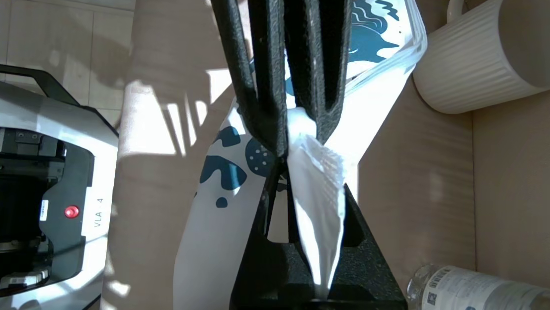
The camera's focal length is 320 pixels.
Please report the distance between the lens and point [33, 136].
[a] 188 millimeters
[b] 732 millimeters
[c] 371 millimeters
b
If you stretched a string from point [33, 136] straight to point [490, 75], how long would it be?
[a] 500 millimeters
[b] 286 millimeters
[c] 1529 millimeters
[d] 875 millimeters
d
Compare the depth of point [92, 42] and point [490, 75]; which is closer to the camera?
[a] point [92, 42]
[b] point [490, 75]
b
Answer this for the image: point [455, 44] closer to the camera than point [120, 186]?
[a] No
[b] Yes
a
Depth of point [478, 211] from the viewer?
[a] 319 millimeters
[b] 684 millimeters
a
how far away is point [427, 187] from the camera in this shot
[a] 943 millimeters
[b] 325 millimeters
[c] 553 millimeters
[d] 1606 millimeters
b
